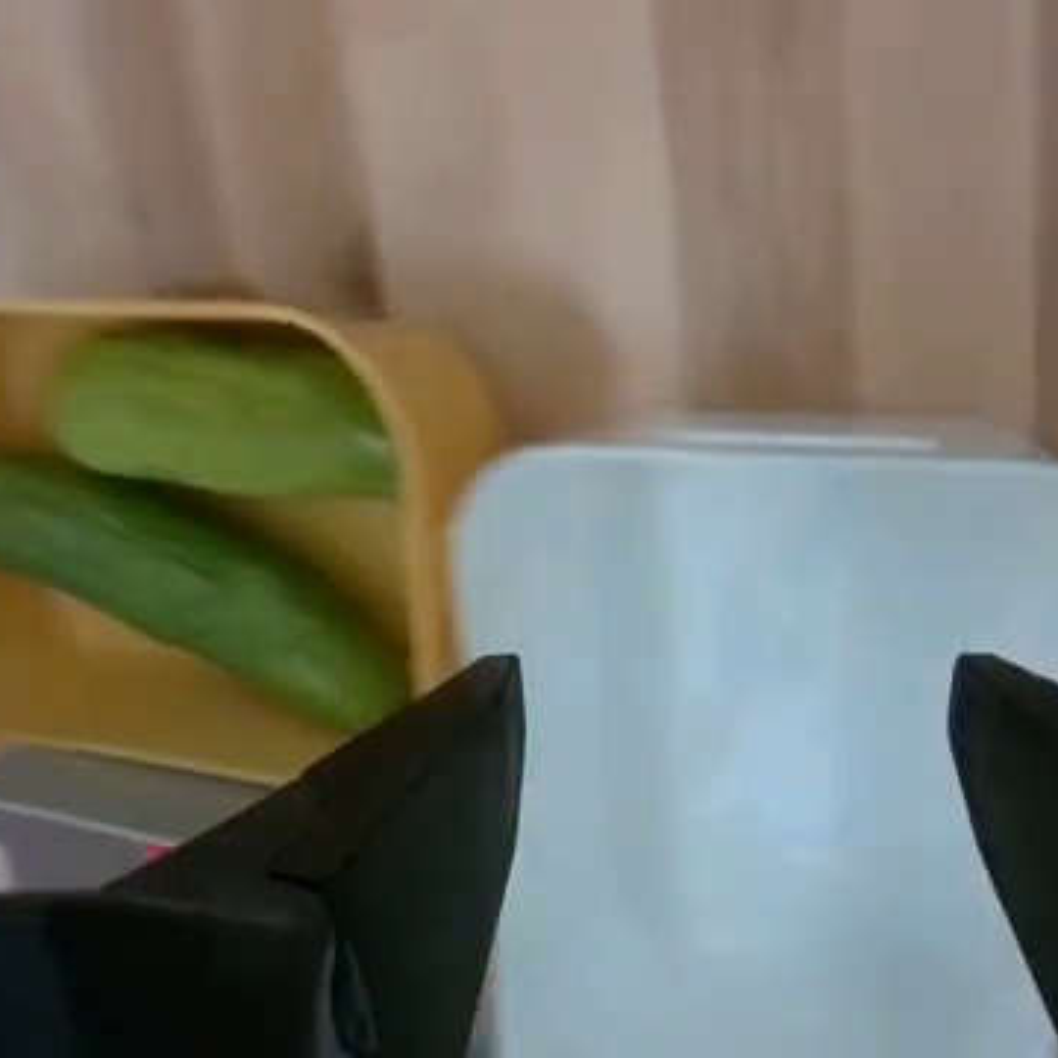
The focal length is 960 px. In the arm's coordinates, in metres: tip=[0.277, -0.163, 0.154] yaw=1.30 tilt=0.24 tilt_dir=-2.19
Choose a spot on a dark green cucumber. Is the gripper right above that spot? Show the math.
Dark green cucumber: pixel (74, 530)
Where the gripper would land: (820, 454)
Gap right in the image ≈ -0.216 m
Gap up in the image ≈ -0.024 m
Image right, in the arm's axes = (cos(yaw), sin(yaw)) = (cos(1.30), sin(1.30)) = (0.267, 0.964)
Image up, in the arm's axes = (-sin(yaw), cos(yaw)) = (-0.964, 0.267)
Move = gap right × image right + gap up × image up = -0.216 × (0.267, 0.964) + (-0.024) × (-0.964, 0.267) = (-0.035, -0.215) m
Target = tip + move = (0.277, -0.163) + (-0.035, -0.215) = (0.242, -0.378) m
Length of the move = √((-0.035)² + (-0.215)²) = 0.218 m
Lined up (within 0.02 m)? 0.218 ≥ 0.02, so no
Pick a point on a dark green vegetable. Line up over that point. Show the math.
Dark green vegetable: pixel (245, 421)
Where the gripper would land: (820, 454)
Gap right in the image ≈ -0.149 m
Gap up in the image ≈ 0.012 m
Image right, in the arm's axes = (cos(yaw), sin(yaw)) = (cos(1.30), sin(1.30)) = (0.267, 0.964)
Image up, in the arm's axes = (-sin(yaw), cos(yaw)) = (-0.964, 0.267)
Move = gap right × image right + gap up × image up = -0.149 × (0.267, 0.964) + 0.012 × (-0.964, 0.267) = (-0.051, -0.140) m
Target = tip + move = (0.277, -0.163) + (-0.051, -0.140) = (0.226, -0.303) m
Length of the move = √((-0.051)² + (-0.140)²) = 0.149 m
Lined up to begin with (within 0.02 m)? 0.149 ≥ 0.02, so no
